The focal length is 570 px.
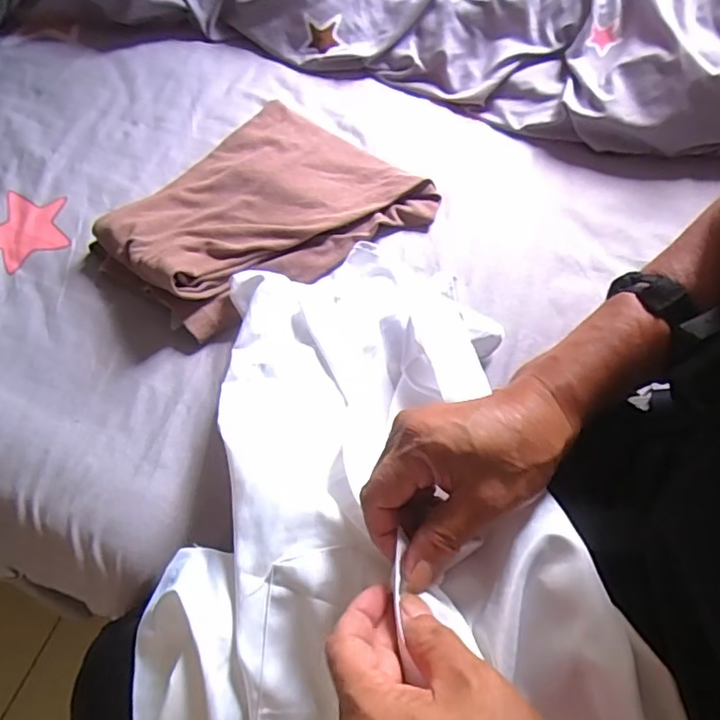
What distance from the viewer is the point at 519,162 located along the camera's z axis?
2.323ft

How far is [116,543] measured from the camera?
1.570 ft

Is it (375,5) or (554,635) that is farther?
(375,5)

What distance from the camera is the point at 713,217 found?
34.6 centimetres

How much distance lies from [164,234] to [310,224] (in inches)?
6.11

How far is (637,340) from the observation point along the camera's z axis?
331 mm

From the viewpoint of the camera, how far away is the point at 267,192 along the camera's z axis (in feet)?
2.050

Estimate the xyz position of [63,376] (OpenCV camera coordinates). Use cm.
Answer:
(-29.8, 1.7, 55.4)

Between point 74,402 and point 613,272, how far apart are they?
0.567 m

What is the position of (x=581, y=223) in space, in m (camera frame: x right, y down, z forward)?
(0.249, -0.154, 0.644)

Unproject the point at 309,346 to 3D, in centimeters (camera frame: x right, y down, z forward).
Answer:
(-4.8, -1.3, 53.3)

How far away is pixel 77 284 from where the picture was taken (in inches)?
23.64

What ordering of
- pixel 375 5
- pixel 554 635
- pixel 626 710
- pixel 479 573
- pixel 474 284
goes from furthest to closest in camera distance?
pixel 375 5 → pixel 474 284 → pixel 479 573 → pixel 554 635 → pixel 626 710

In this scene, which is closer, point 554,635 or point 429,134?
point 554,635

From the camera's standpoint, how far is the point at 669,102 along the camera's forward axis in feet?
2.129

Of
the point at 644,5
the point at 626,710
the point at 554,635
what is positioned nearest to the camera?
the point at 626,710

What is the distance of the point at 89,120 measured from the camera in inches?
28.52

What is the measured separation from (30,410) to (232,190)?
1.021ft

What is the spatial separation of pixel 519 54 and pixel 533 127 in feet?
0.336

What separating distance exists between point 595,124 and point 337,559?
0.590 metres

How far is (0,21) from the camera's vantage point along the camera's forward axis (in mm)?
801

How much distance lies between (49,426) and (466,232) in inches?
18.73

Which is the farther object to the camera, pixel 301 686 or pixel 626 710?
pixel 301 686
